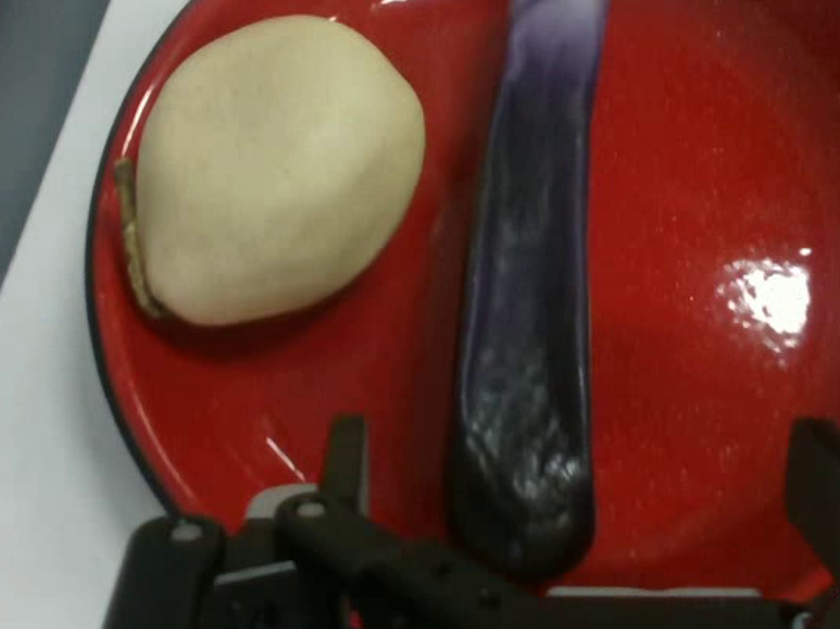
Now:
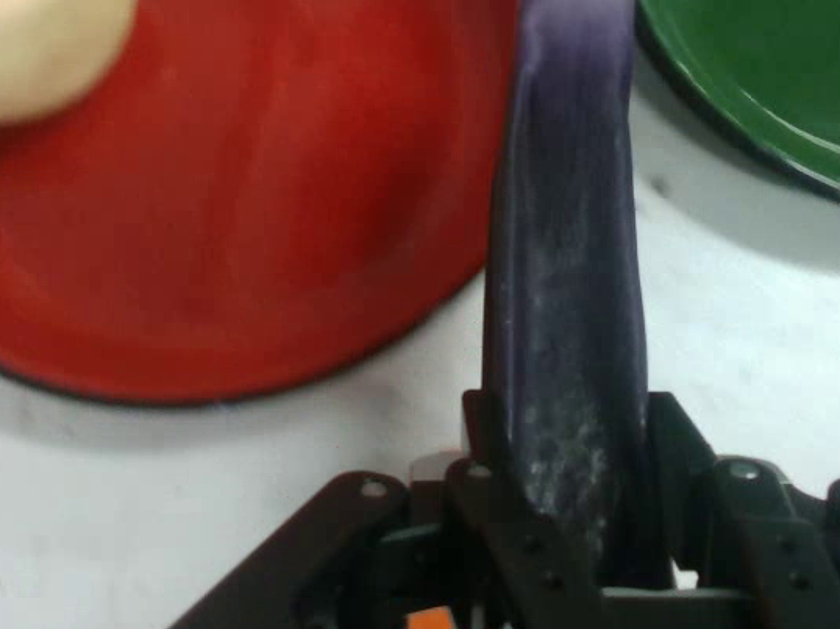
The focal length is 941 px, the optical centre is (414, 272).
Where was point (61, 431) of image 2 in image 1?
out of view
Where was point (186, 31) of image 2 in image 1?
[465, 180]
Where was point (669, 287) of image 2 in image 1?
out of view
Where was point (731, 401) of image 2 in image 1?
out of view
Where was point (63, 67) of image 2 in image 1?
[360, 242]
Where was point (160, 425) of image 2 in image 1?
out of view
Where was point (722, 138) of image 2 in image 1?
out of view
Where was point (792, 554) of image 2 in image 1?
on the gripper
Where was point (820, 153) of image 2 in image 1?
out of view
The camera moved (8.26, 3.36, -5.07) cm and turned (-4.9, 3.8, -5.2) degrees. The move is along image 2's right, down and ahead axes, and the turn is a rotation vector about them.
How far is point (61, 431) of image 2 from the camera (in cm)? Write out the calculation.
In image 1: out of view, so can't triangulate
Estimated depth ≈ 30.7 cm
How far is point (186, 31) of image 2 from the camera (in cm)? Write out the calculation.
In image 1: (465, 180)
Lens distortion: small
Without the rotation = (465, 180) rotated by (4.9, -3.8, 5.2) degrees = (415, 100)
Shift in x = 415 - 186 = 229 px
Pixels from centre = 415 - 414 = 1 px
Depth = (focal length × move right - pixels from centre × move ahead) / shift = (941 × 8.26 - 1 × (-5.07)) / 229 = (7772.66 - (-5.07)) / 229 = 7777.73 / 229 = 34.0 cm
